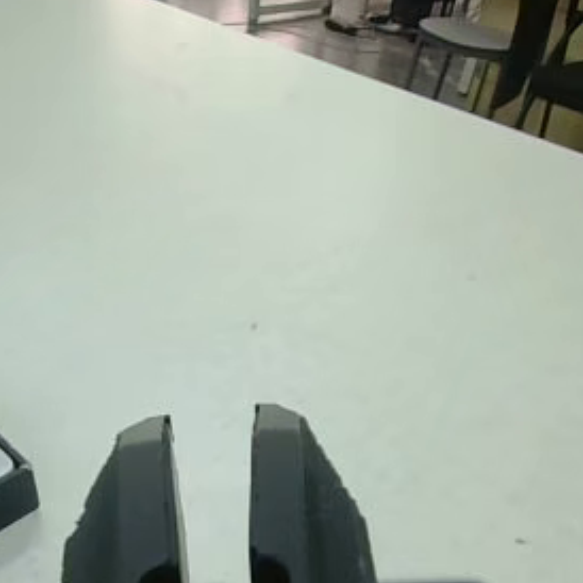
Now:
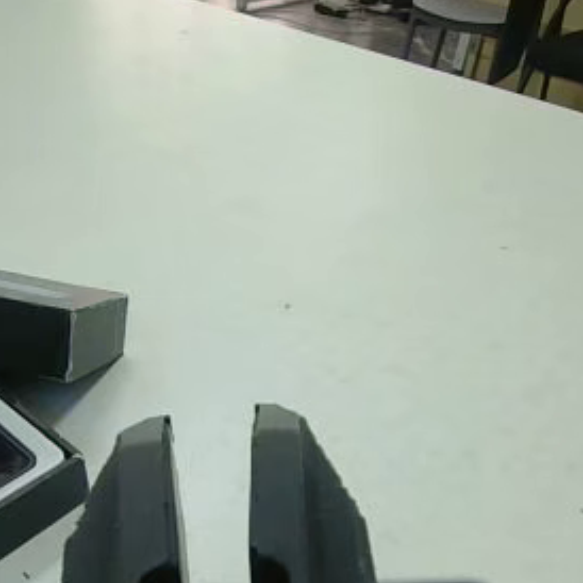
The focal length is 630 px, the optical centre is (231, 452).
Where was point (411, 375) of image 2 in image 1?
[371, 400]
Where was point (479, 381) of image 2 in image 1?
[437, 410]
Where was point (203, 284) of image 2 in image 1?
[175, 299]
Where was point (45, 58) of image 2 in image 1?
[43, 65]
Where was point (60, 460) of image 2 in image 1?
[9, 469]
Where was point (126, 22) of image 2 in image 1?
[127, 33]
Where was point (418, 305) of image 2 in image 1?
[384, 331]
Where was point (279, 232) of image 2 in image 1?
[256, 252]
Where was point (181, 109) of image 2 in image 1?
[172, 124]
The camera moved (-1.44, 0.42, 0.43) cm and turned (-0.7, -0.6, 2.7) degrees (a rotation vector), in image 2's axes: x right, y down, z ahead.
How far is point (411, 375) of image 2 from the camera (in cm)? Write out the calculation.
Match in image 1: (371, 400)
Lens distortion: small
Without the rotation = (371, 400) rotated by (0.7, 0.6, -2.7) degrees = (375, 385)
Parallax in x = 375 - 411 = -36 px
Pixels from centre = 375 - 231 = 144 px
Depth = (focal length × move right - pixels from centre × move ahead) / parallax = (630 × (-1.44) - 144 × 0.43) / (-36) = (-907.2 - 61.92) / (-36) = -969.12 / (-36) = 26.9 cm
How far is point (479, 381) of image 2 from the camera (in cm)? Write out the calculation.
Match in image 1: (437, 410)
Lens distortion: small
Without the rotation = (437, 410) rotated by (0.7, 0.6, -2.7) degrees = (442, 392)
Parallax in x = 442 - 479 = -37 px
Pixels from centre = 442 - 231 = 211 px
Depth = (focal length × move right - pixels from centre × move ahead) / parallax = (630 × (-1.44) - 211 × 0.43) / (-37) = (-907.2 - 90.73) / (-37) = -997.93 / (-37) = 27.0 cm
